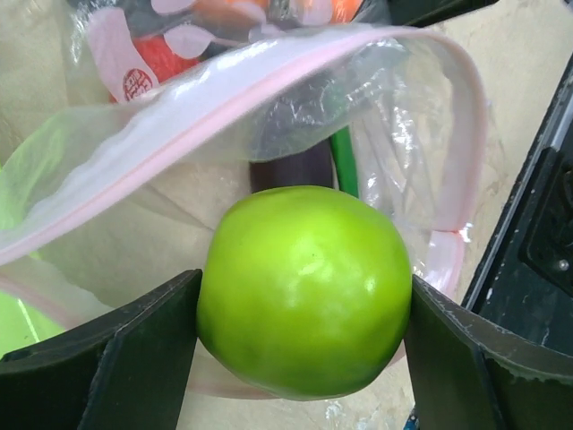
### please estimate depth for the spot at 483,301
The depth is 0.298 m.

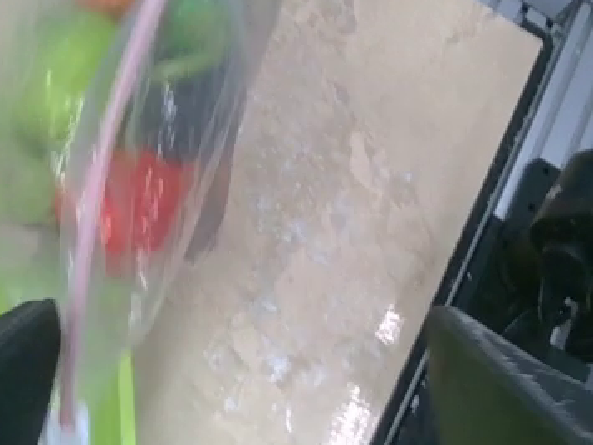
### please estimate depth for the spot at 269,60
The depth is 0.607 m.

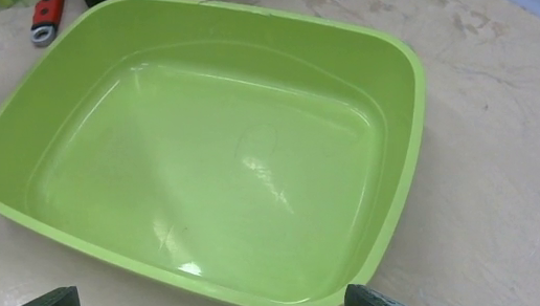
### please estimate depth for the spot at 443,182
The depth is 0.424 m.

